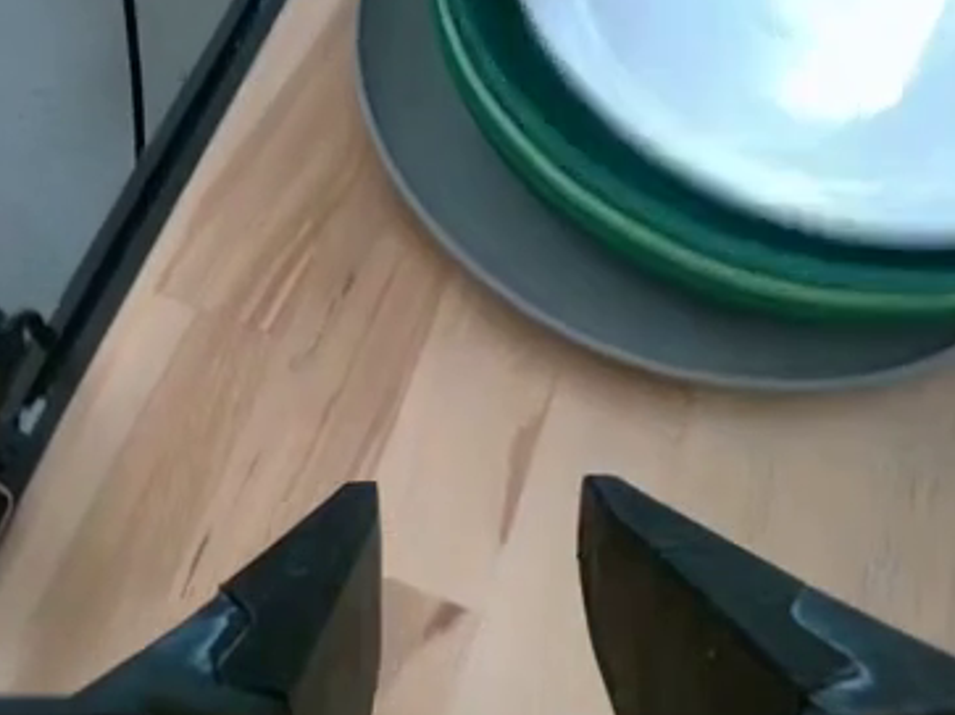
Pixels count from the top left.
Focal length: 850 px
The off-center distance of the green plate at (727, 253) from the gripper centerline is 81 millimetres to the right.
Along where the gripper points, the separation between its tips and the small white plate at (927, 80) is 196 millimetres.
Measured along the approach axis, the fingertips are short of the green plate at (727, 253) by 137 millimetres.
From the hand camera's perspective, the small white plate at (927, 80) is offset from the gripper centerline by 52 millimetres up.
